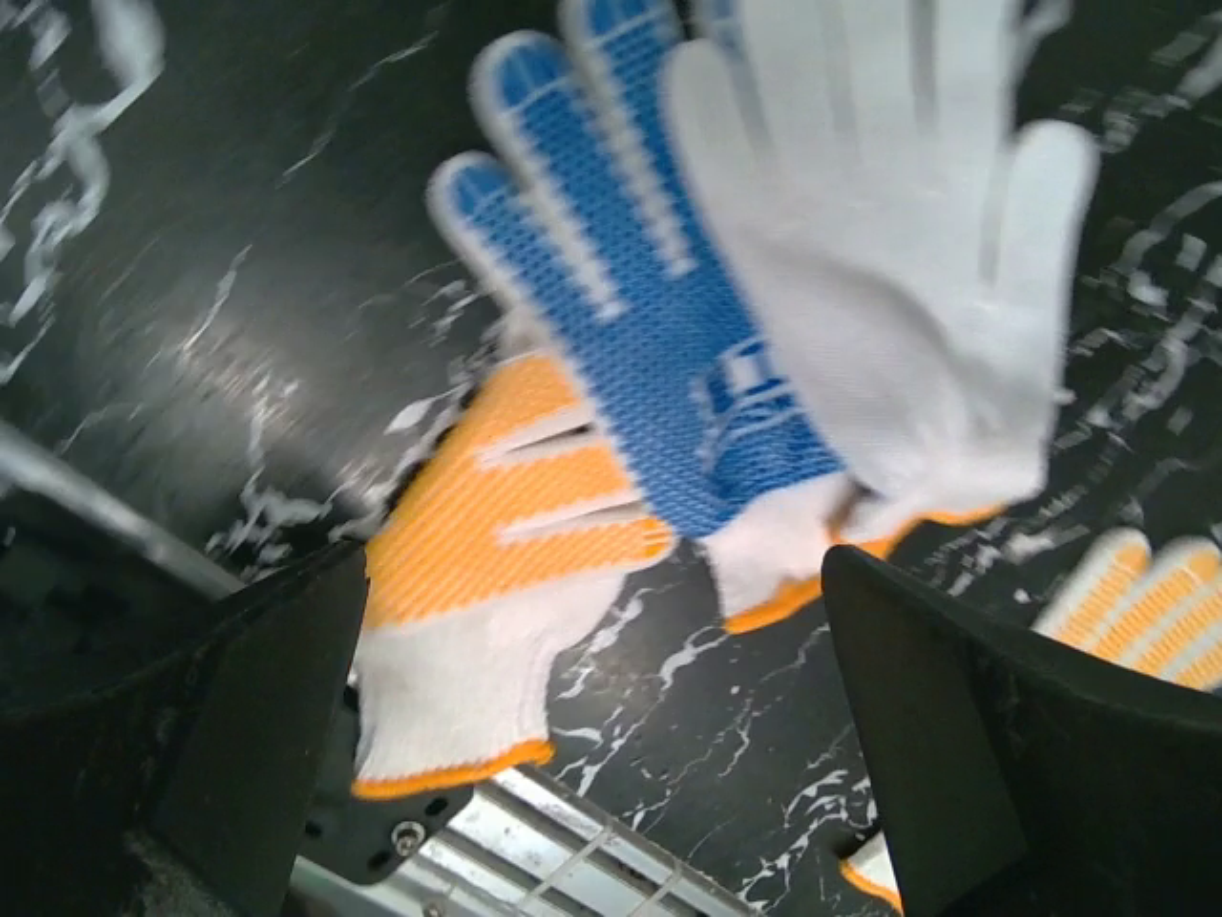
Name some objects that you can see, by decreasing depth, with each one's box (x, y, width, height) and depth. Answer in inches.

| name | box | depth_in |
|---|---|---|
| white glove | [840, 529, 382, 380] | 12.9 |
| white glove | [353, 352, 321, 447] | 9.9 |
| white glove | [664, 0, 434, 541] | 9.9 |
| blue dotted glove | [430, 0, 422, 630] | 8.9 |

